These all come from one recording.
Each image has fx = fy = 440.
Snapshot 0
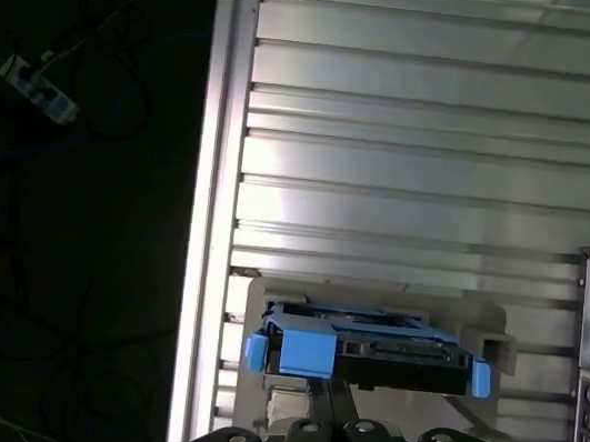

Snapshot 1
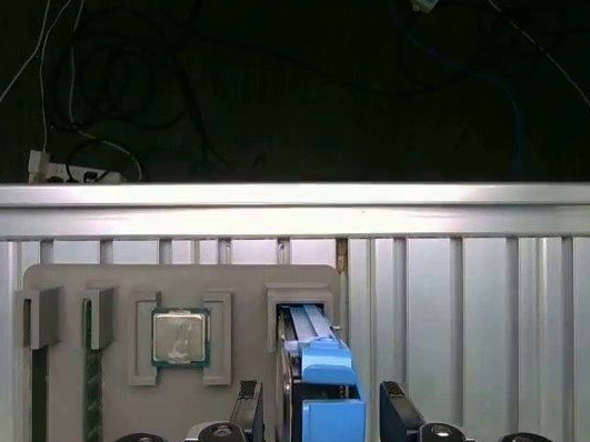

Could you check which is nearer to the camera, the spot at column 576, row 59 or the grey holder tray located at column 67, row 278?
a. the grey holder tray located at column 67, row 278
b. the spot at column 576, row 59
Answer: a.
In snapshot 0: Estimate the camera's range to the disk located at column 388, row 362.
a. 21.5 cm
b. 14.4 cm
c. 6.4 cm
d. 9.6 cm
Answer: a.
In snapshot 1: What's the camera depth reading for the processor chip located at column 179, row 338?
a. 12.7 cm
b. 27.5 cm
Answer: b.
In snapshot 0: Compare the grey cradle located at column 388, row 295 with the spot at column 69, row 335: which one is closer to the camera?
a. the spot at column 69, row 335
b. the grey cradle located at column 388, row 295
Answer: b.
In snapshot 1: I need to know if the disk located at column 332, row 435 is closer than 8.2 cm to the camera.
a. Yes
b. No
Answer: b.
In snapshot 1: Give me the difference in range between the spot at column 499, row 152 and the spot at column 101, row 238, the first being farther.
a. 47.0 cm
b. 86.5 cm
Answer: b.
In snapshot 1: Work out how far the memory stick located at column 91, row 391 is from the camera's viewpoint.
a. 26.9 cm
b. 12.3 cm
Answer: a.
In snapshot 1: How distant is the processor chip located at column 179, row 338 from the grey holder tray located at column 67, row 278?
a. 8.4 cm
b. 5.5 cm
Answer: a.
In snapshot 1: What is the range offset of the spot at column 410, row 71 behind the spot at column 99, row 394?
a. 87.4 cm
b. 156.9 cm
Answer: a.
